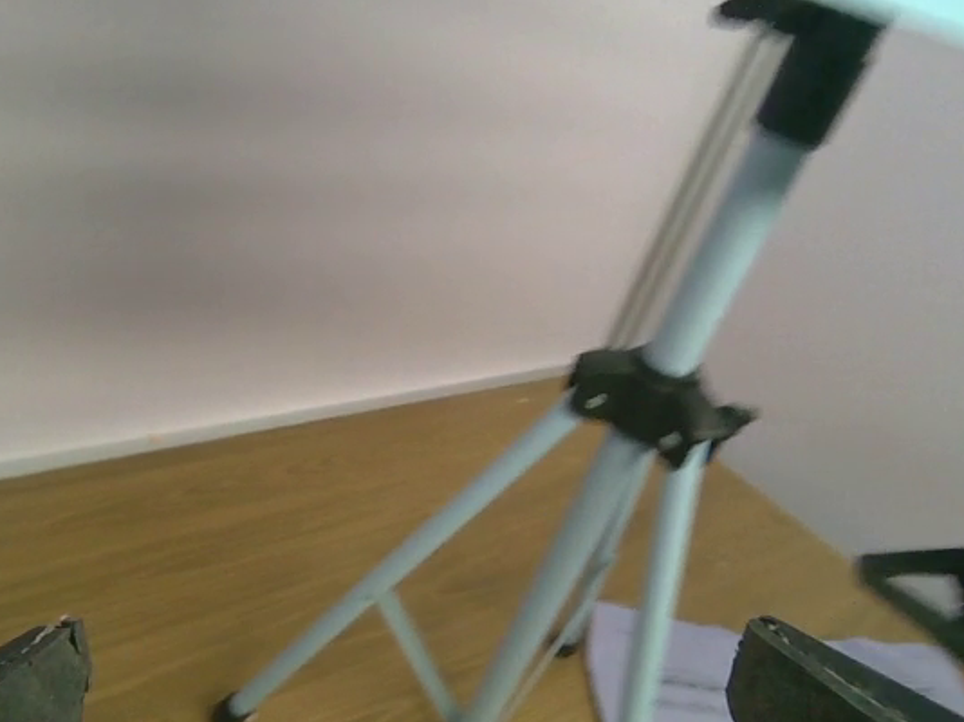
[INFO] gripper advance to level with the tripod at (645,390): 174 millimetres
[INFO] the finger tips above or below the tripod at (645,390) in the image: Below
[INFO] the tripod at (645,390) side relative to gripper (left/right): Right
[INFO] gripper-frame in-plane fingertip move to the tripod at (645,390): Right: 92 millimetres, down: 36 millimetres
